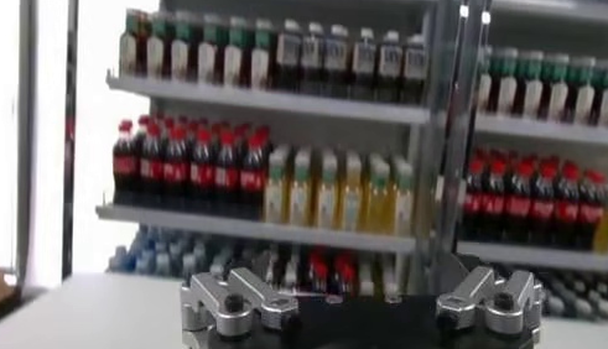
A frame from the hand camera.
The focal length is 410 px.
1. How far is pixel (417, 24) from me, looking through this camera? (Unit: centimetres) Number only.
126.6
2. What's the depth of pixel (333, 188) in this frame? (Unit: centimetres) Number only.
113.8
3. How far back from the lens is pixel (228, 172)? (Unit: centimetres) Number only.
114.9
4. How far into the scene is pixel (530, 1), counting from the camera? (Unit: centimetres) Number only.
104.8
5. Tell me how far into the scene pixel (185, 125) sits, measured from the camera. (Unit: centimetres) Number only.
128.6
